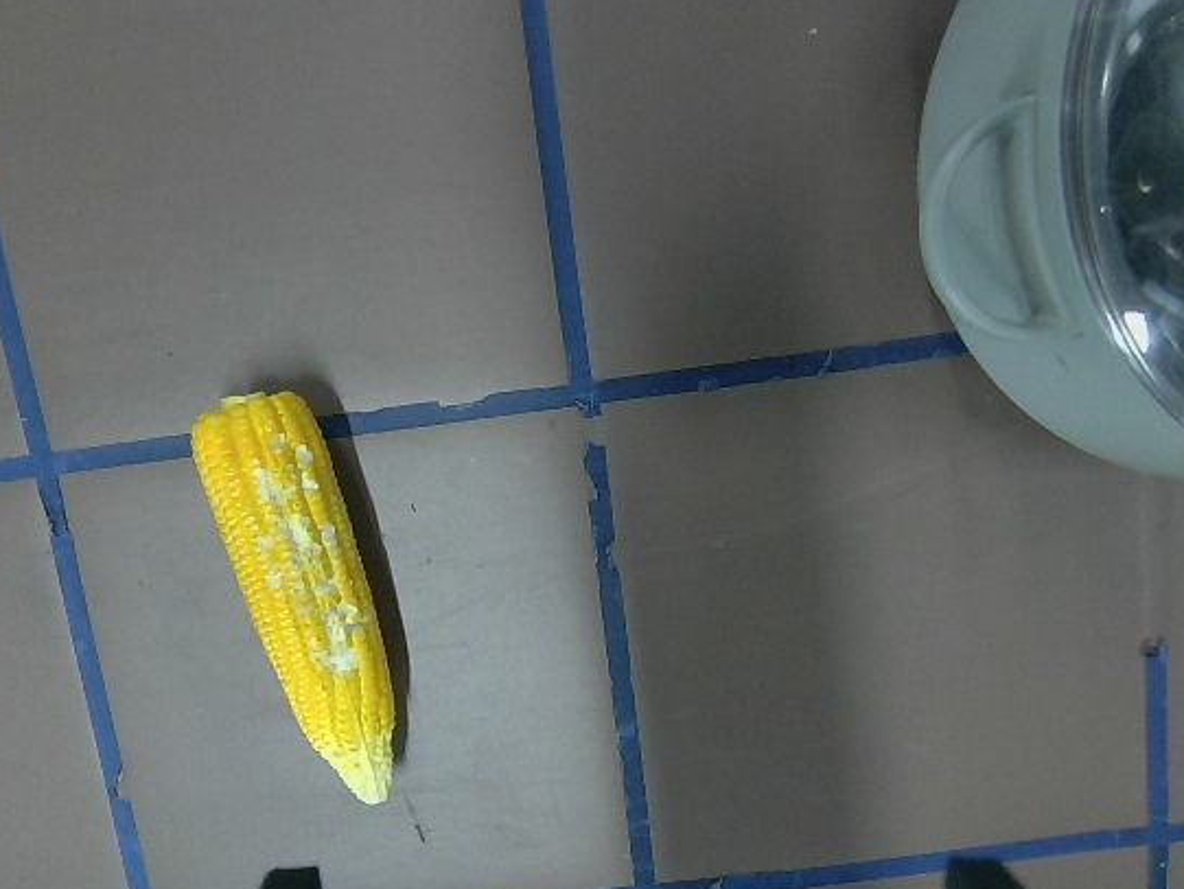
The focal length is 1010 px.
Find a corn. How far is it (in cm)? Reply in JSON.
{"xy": [261, 452], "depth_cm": 39.6}
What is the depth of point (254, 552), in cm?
40.2
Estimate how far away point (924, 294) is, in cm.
42.2
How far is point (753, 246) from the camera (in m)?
0.419
